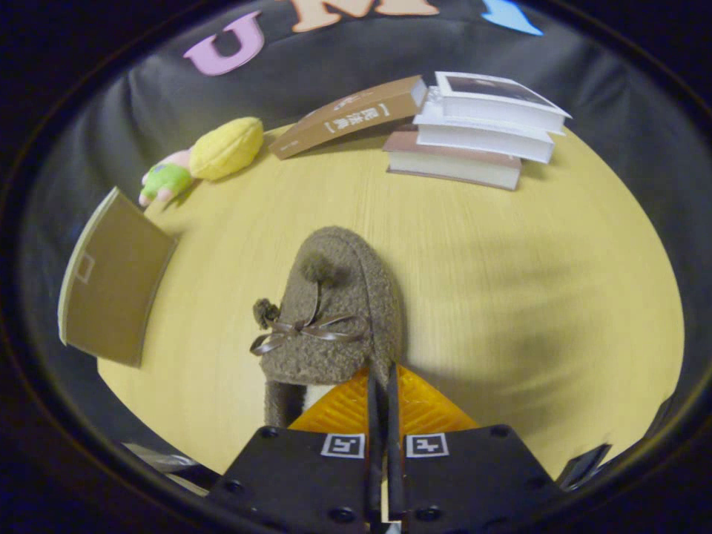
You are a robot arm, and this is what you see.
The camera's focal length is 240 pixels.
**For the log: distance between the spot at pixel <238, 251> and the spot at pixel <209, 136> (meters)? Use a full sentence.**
The segment joining the spot at pixel <238, 251> and the spot at pixel <209, 136> has a length of 0.322 m.

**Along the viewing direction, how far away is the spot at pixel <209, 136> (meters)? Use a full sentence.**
From the lens, the spot at pixel <209, 136> is about 0.354 m away.

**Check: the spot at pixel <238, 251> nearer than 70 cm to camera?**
Yes

